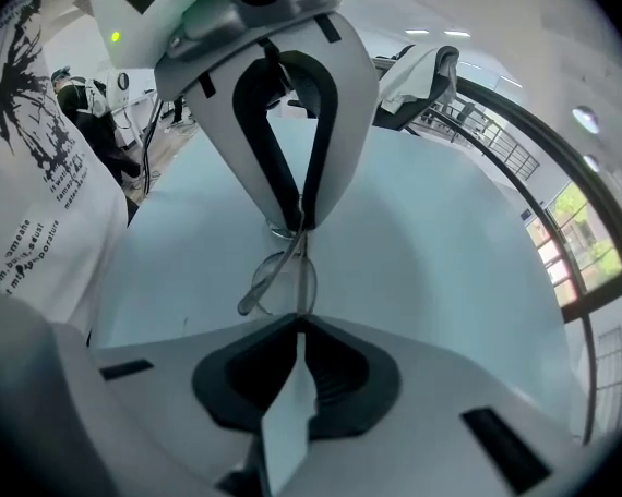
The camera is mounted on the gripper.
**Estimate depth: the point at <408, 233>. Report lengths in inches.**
Close to 7.5 inches.

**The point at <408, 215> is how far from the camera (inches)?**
Depth: 8.1 inches.

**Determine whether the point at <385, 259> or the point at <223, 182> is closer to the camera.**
The point at <385, 259> is the nearer one.

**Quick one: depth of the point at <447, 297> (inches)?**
I'd say 6.0 inches.

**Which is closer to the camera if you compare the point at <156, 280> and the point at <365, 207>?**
I'd say the point at <156, 280>.

